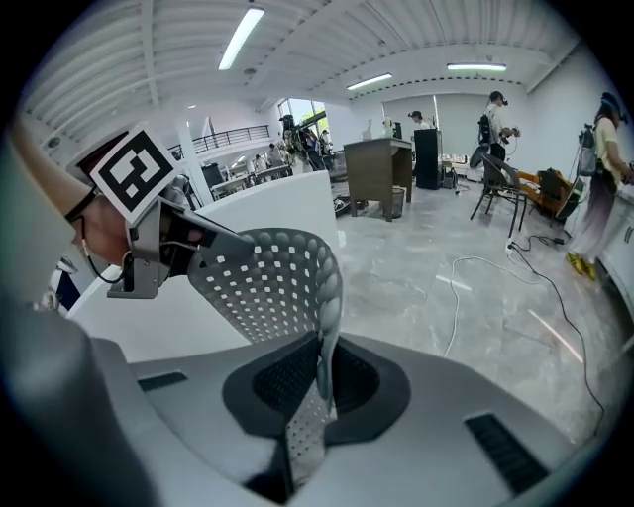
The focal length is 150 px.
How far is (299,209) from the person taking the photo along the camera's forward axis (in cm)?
57.3

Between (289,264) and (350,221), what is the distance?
145.8 centimetres

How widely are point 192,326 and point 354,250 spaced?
1.013 m

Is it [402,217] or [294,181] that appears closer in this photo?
[294,181]

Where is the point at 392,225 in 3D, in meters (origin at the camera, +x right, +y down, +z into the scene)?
(0.677, -0.316, 1.281)

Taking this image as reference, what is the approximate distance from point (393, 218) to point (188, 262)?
1605 mm

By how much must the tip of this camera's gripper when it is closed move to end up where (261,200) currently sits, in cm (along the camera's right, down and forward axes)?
(-18.5, -24.6, 34.4)

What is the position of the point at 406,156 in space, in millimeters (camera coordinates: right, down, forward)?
(1036, -1221, 1421)

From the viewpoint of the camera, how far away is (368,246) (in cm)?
108.5

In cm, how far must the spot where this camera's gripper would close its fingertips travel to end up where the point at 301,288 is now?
7.9

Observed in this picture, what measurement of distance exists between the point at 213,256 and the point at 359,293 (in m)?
0.695

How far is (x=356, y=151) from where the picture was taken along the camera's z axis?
3.853 feet

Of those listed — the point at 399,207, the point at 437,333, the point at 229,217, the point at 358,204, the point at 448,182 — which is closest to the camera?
the point at 229,217

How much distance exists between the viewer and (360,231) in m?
1.306

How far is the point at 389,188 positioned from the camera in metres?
1.178

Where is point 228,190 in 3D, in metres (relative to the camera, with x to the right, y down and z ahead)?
(-1.852, -1.398, 2.597)

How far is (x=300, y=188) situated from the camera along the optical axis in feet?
1.790

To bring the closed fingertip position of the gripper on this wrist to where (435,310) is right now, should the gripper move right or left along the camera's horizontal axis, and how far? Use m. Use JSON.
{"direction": "right", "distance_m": 0.528}

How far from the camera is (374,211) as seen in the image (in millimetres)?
1654

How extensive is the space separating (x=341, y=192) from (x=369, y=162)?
1.876m

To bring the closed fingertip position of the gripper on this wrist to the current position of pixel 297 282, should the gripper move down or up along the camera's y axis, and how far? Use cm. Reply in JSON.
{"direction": "up", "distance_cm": 2.4}

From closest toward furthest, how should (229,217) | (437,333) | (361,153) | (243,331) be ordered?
1. (243,331)
2. (229,217)
3. (437,333)
4. (361,153)

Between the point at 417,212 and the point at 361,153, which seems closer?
the point at 361,153

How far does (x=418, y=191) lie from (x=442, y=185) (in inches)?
27.49

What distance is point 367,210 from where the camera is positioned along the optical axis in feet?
5.663

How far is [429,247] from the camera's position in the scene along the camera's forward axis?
3.013 ft

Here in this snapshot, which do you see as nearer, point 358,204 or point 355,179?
point 355,179
